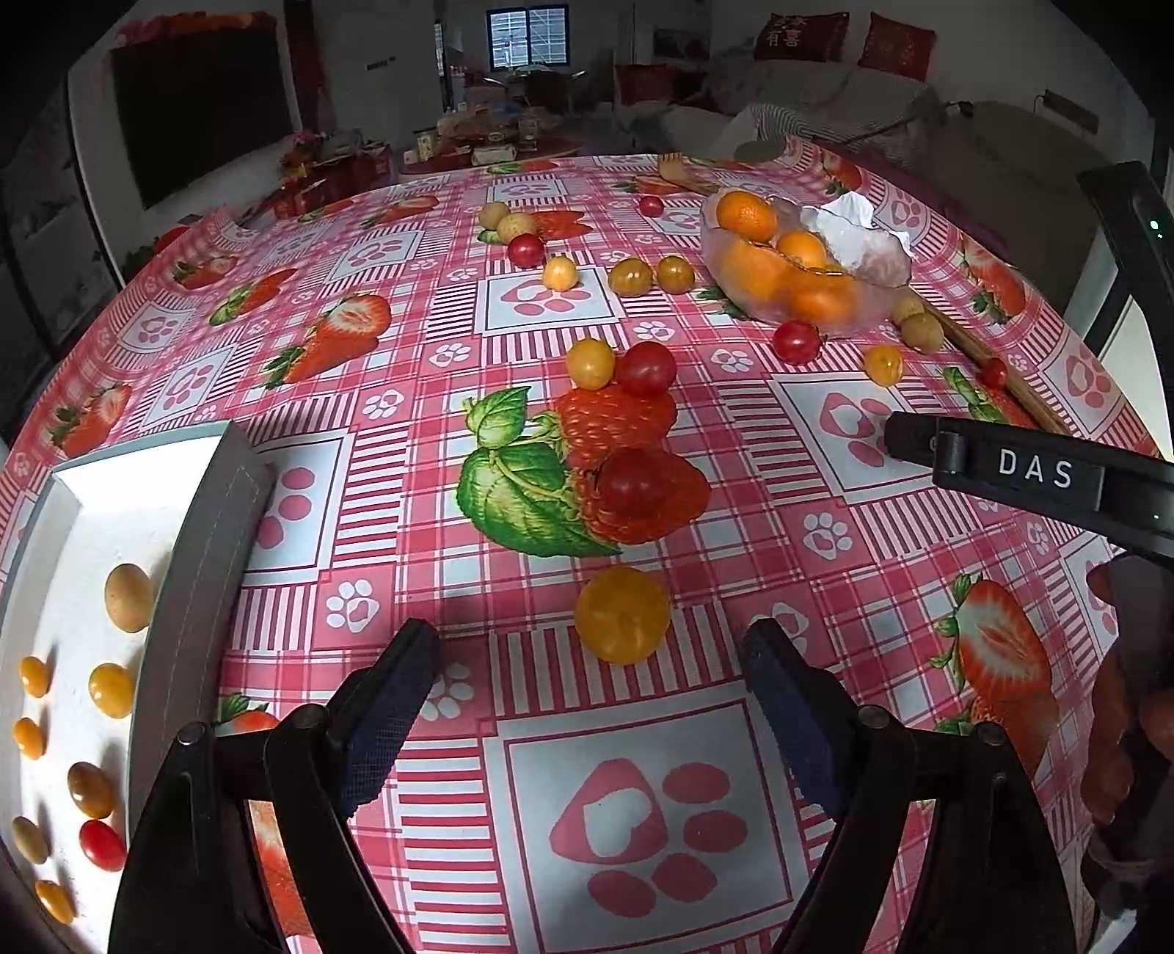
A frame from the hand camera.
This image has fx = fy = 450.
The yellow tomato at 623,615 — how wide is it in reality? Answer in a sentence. The yellow tomato at 623,615 is roughly 2.4 cm across.
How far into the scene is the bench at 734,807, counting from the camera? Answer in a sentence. The estimated depth of the bench at 734,807 from the camera is 9.3 cm.
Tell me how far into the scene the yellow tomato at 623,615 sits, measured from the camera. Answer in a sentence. The depth of the yellow tomato at 623,615 is 10.7 cm.
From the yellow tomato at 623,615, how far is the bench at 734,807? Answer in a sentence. The real-world distance between the yellow tomato at 623,615 and the bench at 734,807 is approximately 6.0 cm.
